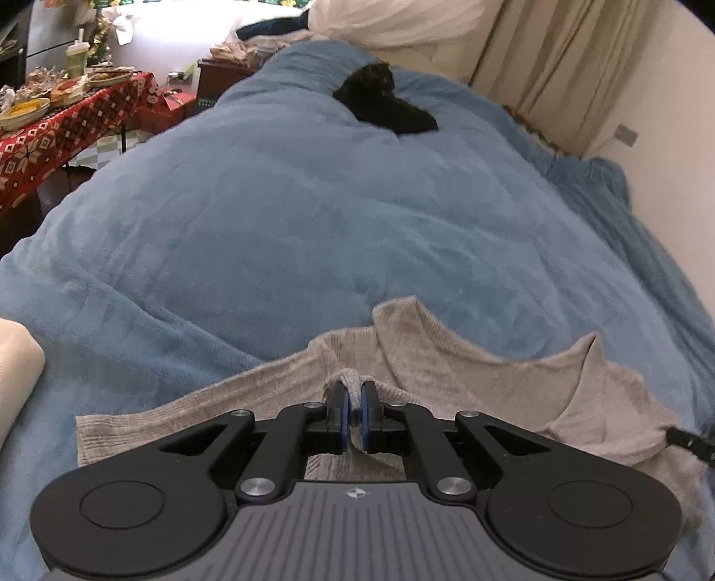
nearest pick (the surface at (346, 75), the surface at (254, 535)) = surface at (254, 535)
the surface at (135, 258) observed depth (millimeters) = 259
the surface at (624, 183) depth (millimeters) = 1204
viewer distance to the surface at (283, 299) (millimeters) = 300
